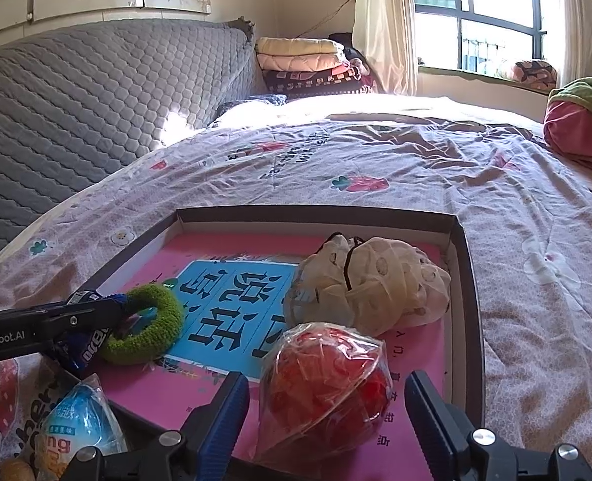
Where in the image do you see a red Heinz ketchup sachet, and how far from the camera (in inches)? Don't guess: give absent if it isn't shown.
absent
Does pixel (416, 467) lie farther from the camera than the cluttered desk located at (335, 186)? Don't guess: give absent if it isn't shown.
absent
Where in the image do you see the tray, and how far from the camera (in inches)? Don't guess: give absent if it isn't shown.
(472, 297), 5.8 inches
